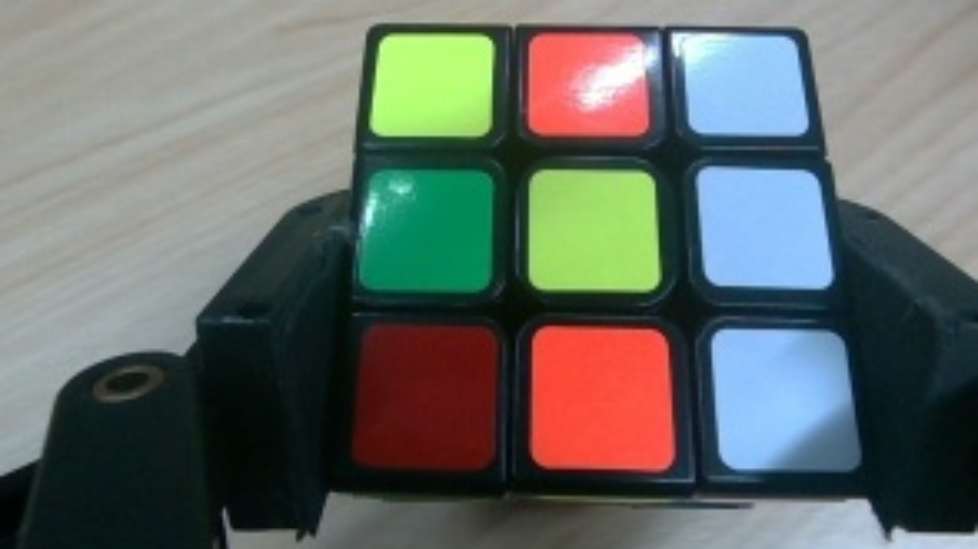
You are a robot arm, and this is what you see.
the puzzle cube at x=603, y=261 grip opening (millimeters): 59
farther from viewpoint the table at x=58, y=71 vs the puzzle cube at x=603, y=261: table
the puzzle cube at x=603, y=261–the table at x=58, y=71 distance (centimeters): 17.1
